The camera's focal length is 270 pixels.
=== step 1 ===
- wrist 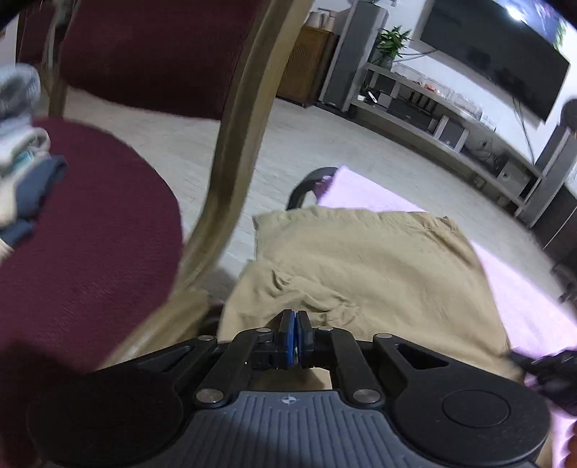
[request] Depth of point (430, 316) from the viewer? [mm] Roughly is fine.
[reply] Depth: 188 millimeters.
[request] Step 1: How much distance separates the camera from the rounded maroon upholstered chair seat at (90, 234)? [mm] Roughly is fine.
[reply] Around 110 millimeters.
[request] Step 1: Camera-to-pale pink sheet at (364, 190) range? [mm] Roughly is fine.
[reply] About 295 millimeters.
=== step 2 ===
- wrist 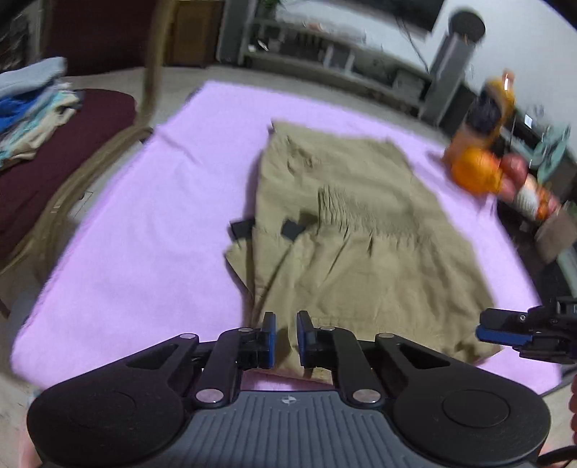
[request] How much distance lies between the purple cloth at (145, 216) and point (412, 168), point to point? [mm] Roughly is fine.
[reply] That's roughly 419 millimeters.
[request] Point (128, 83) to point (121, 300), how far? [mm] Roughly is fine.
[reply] Close to 2039 millimeters.
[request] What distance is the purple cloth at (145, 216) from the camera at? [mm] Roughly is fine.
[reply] I'd say 231 millimeters.
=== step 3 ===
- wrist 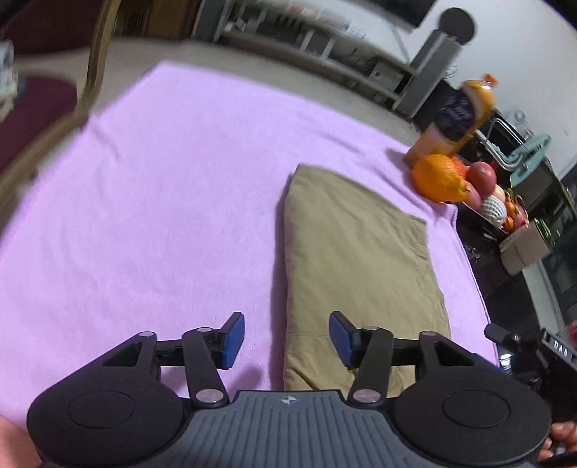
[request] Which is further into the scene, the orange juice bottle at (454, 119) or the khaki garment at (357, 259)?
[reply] The orange juice bottle is the more distant one.
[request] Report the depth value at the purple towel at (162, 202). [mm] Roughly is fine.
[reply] The camera is 236 millimeters from the purple towel at (162, 202).
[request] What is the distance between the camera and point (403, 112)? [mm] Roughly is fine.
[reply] It's roughly 2145 millimeters from the lens.
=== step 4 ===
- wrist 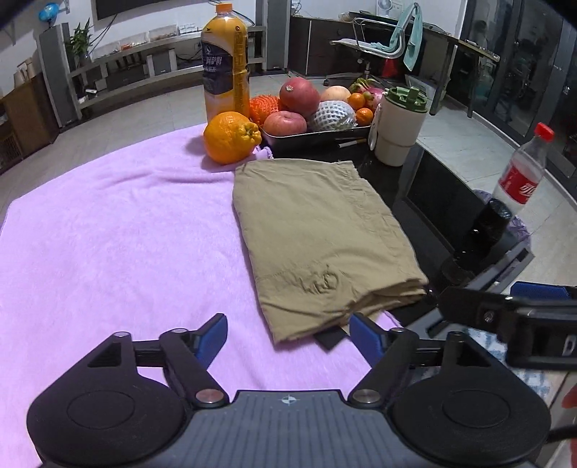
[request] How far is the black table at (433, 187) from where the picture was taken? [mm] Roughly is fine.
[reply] Roughly 450 millimeters from the viewpoint.
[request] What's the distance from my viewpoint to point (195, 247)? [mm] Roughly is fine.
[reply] The camera is 328 millimeters from point (195, 247).
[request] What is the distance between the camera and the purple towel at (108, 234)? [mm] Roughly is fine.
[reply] Depth: 333 millimeters.
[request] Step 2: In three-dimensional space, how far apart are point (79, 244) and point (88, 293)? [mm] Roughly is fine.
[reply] The distance is about 56 millimeters.
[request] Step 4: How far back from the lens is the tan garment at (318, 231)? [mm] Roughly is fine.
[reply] Approximately 320 millimeters.
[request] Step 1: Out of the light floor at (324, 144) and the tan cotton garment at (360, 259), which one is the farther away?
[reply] Farther: the light floor
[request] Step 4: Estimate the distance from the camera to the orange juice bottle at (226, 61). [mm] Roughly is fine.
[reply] Somewhere near 359 millimeters.
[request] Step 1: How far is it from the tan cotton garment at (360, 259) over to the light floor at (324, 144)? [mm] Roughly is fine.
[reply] About 1327 millimeters.
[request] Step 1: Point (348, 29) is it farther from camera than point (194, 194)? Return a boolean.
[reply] True
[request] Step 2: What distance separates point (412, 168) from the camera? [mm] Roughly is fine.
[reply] Approximately 420 millimeters.
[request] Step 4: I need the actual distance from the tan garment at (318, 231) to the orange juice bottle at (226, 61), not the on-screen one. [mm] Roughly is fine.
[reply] Roughly 333 millimeters.
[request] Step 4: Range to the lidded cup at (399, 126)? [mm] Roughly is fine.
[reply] It's roughly 415 millimeters from the lens.
